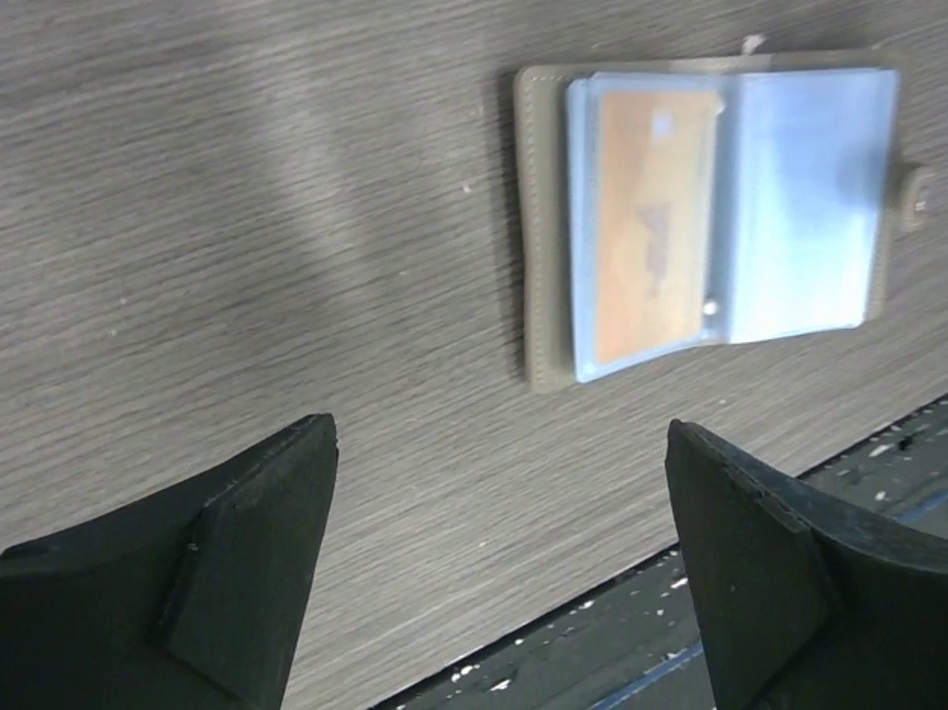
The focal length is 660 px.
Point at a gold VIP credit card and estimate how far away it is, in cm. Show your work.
Position in the image: (654, 179)
Opposite edges: (656, 347), (661, 92)
Size in the image = √((661 − 656)² + (347 − 92)²) = 255 px
Actual size ≈ 8.0 cm
Depth = focal length × actual size / size in the image = 660 × 8.0 / 255 = 20.7 cm
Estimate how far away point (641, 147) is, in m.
0.196
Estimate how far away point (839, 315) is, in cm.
26.9
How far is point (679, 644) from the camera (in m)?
0.309
